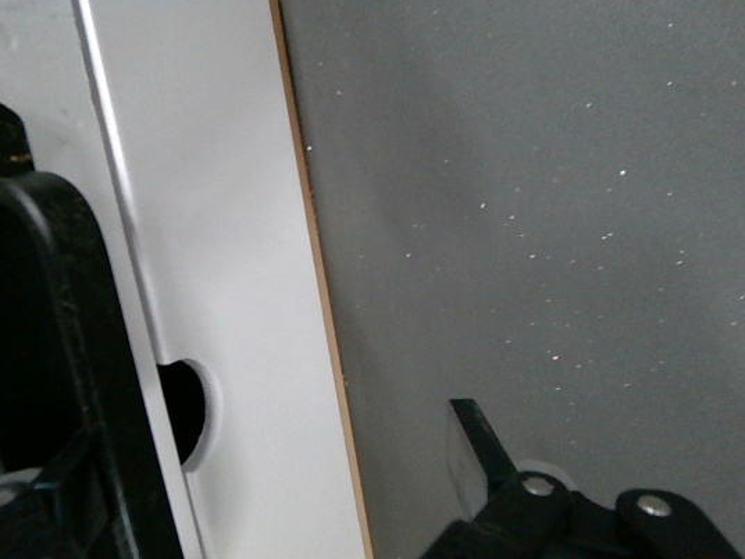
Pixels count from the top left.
Prompt: quick check: the handle at pixel [2, 309] left or right of the tool tip
Format: JSON
Response: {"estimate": "left"}

Prompt: How far do you have to raise or lower the gripper, in its own frame, to point straight at the handle at pixel [2, 309] in millimeters? Format: JSON Count up as positive.
Response: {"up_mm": 47}

